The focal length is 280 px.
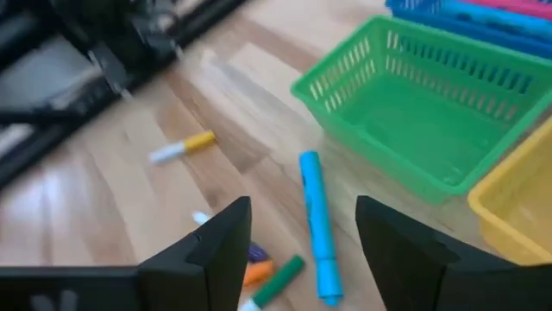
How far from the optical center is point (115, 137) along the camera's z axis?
1.302 feet

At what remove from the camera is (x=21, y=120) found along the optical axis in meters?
0.388

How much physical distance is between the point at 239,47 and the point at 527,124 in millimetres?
352

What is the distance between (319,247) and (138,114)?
0.337m

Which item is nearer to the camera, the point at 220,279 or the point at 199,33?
the point at 220,279

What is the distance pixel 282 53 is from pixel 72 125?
1.121 feet

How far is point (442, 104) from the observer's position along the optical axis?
245mm

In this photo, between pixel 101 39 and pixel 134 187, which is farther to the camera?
pixel 101 39

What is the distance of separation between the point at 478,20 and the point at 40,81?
3.177ft

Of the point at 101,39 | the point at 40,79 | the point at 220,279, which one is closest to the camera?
the point at 220,279

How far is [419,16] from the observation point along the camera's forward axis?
248 millimetres

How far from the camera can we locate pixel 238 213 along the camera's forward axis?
0.291 ft

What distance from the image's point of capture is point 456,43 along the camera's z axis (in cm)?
21.0

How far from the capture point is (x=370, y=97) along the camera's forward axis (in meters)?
0.277

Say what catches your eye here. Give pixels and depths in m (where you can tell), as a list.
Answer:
- mesh-walled green tray (414, 112)
- smooth blue marker (318, 226): 0.212 m

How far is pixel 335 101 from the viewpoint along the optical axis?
0.272 meters

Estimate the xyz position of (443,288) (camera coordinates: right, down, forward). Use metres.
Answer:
(0.036, 0.028, 0.059)

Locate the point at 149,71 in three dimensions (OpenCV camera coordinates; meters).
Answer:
(-0.202, -0.136, 0.444)
